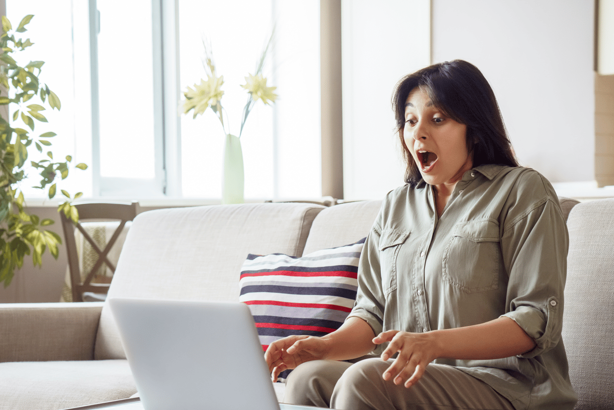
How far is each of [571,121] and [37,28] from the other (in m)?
3.18

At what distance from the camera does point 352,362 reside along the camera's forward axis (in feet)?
5.99

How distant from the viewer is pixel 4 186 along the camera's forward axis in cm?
280

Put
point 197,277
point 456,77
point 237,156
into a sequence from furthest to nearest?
point 237,156
point 197,277
point 456,77

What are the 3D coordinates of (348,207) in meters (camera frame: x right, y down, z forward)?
(0.11, 0.01, 2.09)

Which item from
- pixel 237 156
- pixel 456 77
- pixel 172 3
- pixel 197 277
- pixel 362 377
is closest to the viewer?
pixel 362 377

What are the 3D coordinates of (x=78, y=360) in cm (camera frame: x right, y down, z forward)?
(-69, 47, 231)

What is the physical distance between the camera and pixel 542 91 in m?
4.76

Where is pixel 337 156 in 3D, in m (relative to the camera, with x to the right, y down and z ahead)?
(0.23, -0.36, 5.83)

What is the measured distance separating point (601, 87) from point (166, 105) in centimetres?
277

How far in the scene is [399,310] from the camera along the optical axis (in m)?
1.47

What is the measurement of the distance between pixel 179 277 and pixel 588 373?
122cm

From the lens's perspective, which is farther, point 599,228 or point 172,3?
point 172,3

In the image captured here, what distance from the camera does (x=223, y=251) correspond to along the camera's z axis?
2.27 m

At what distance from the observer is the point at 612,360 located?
1.49m

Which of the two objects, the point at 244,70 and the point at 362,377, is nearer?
the point at 362,377

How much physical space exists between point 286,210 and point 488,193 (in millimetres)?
935

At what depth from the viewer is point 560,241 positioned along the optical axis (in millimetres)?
1304

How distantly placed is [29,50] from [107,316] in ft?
8.25

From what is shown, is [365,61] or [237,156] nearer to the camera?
[237,156]

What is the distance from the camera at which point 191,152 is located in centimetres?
535

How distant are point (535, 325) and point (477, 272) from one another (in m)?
0.15

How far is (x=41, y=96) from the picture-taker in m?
2.72
